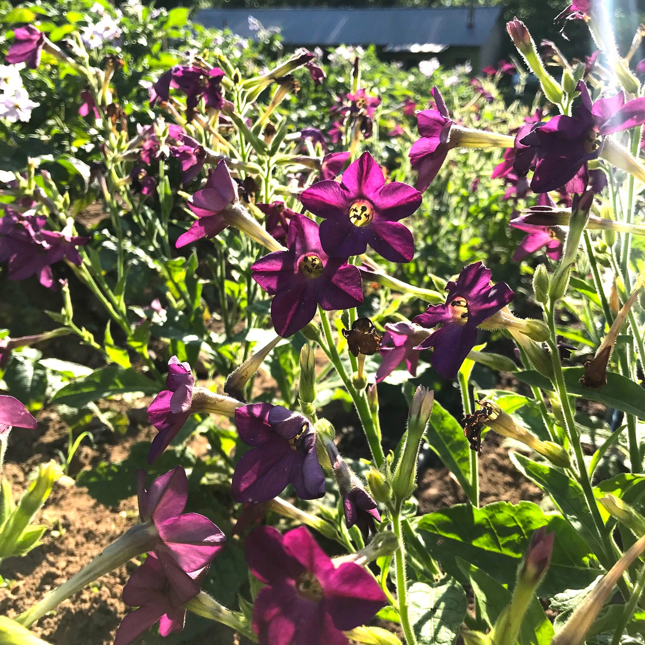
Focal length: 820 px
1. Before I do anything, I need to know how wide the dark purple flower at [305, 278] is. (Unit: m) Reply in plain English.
The estimated width of the dark purple flower at [305, 278] is 0.047 m.
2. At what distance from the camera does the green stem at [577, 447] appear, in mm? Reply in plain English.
From the viewpoint of this photo, the green stem at [577, 447] is 379 mm away.
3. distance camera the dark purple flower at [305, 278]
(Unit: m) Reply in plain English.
In this image, the depth of the dark purple flower at [305, 278] is roughly 0.373 m.
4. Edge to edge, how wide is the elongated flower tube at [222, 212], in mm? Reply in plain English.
The real-world width of the elongated flower tube at [222, 212] is close to 42 mm.
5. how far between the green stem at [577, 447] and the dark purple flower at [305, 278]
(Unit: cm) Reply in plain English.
The dark purple flower at [305, 278] lies at a distance from the green stem at [577, 447] of about 14.9 cm.
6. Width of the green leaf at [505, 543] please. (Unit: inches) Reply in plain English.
The real-world width of the green leaf at [505, 543] is close to 1.7 in.
